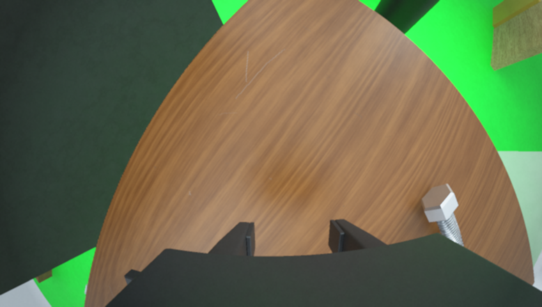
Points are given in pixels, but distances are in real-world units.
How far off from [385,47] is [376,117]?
7.1 cm

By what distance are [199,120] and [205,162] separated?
35 millimetres

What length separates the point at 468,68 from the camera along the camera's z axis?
0.93m

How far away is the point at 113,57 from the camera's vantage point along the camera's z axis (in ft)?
0.82

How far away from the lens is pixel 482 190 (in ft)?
0.47

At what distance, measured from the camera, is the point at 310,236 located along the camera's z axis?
6.15 inches

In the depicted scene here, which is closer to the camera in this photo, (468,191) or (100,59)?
(468,191)

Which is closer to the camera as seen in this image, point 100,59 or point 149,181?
point 149,181

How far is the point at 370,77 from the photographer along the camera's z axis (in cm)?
15.2

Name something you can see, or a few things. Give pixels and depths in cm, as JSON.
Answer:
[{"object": "bolt", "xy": [441, 210], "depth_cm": 12.0}]

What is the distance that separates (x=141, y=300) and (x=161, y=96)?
1.743ft

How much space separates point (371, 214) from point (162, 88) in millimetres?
501

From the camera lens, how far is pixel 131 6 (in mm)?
210

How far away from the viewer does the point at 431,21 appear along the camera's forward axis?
944 millimetres

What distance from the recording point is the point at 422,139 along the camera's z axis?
0.15 meters

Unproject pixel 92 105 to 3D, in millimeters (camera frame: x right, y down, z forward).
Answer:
(-330, -89, 265)

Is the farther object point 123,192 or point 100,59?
point 100,59

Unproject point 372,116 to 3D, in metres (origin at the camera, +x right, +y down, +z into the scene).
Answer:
(0.084, -0.031, 0.152)
